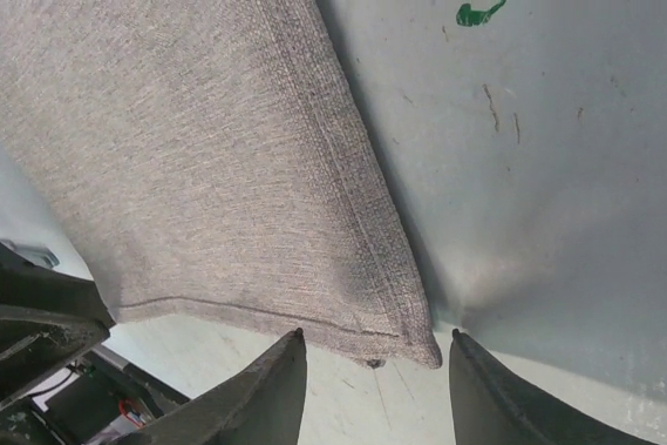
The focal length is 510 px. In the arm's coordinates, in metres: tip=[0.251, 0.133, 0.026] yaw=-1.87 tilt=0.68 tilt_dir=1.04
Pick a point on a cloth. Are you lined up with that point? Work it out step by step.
Cloth: at (168, 110)
Where the gripper would land if it went straight down: (398, 317)
Error right in the picture ≈ -0.099 m
Error up in the picture ≈ 0.040 m
Picture right, in the arm's axes = (cos(yaw), sin(yaw)) = (cos(-1.87), sin(-1.87)) = (-0.295, -0.956)
Picture up, in the arm's axes = (-sin(yaw), cos(yaw)) = (0.956, -0.295)
Move = error right · picture right + error up · picture up = -0.099 · (-0.295, -0.956) + 0.040 · (0.956, -0.295) = (0.067, 0.083) m
Goal = tip + move = (0.251, 0.133) + (0.067, 0.083) = (0.318, 0.216) m
Distance to move = √(0.067² + 0.083²) = 0.107 m
Lined up (within 0.02 m)? 0.107 ≥ 0.02, so no
